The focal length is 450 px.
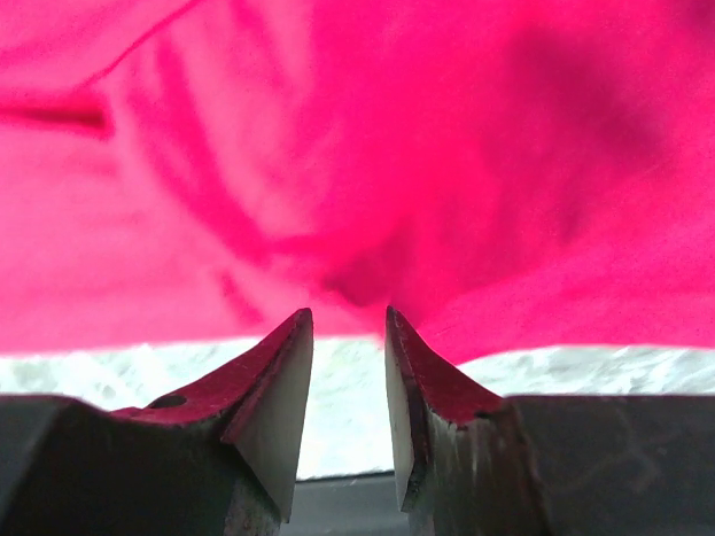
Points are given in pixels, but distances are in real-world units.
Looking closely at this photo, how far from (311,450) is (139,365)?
10.7cm

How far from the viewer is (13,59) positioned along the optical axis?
0.426ft

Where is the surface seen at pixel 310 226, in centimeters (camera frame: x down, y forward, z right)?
(-1.4, 15.1, -1.6)

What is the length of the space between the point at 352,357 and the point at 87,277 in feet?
0.375

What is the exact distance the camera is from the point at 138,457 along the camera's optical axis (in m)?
0.046

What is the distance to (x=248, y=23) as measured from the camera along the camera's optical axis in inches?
4.62

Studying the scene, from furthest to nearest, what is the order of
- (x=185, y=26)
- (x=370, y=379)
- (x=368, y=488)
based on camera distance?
(x=368, y=488), (x=370, y=379), (x=185, y=26)

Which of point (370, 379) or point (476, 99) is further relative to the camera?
point (370, 379)

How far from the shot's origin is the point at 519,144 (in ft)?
0.424

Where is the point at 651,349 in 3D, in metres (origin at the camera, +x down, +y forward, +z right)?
(0.035, 0.188, 0.125)

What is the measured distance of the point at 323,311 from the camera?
0.580ft

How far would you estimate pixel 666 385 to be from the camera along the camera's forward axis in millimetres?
203

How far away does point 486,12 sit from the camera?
10.9 cm

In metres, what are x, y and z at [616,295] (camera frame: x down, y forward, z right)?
(0.010, 0.158, 0.092)

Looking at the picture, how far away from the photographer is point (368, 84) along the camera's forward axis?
0.122m

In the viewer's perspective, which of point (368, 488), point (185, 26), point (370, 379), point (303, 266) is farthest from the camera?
point (368, 488)

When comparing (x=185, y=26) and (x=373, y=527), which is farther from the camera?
(x=373, y=527)

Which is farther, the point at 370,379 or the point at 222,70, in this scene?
the point at 370,379

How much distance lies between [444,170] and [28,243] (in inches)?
6.12

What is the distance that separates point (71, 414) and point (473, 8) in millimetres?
116

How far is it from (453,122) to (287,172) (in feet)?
0.173

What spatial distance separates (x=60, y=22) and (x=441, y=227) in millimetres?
123

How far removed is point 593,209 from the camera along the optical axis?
13.7 centimetres
